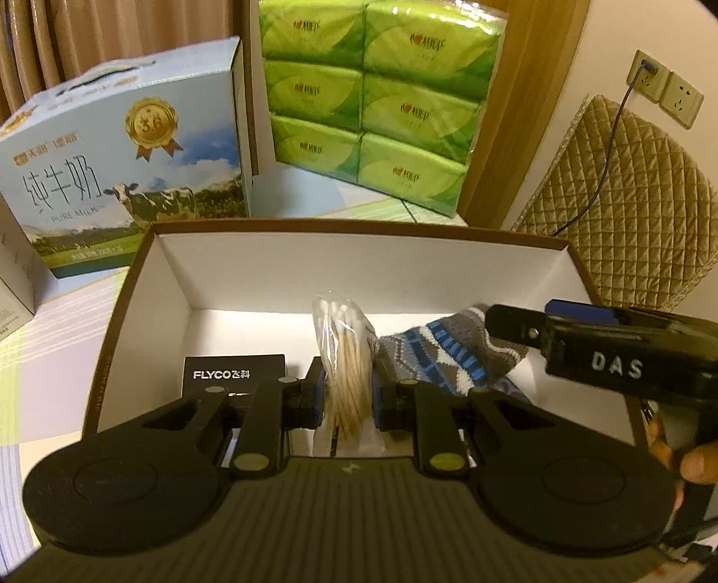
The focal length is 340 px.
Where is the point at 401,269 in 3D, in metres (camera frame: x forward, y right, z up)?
(0.265, 0.040, 0.013)

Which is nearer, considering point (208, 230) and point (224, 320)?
point (208, 230)

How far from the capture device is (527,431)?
64 mm

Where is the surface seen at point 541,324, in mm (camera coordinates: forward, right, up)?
(131, 85, -17)

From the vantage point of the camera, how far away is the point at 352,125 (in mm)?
364

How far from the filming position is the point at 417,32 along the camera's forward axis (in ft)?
0.799

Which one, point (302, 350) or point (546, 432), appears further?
point (302, 350)

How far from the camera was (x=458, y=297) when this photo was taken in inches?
11.79

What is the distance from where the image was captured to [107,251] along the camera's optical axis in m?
0.298

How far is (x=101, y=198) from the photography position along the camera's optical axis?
24.7 cm

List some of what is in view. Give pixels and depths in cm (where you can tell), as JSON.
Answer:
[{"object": "table", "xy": [59, 323]}, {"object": "gold quilted cover", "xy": [628, 189], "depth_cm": 47.2}, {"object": "dark cord", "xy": [610, 147]}, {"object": "wall", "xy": [628, 35]}]

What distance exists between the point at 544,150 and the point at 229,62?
0.758 meters

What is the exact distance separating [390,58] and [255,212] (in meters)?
0.241

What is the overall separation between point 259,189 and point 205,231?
22.0cm

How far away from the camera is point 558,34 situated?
1.402 ft

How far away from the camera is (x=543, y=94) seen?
55.6cm
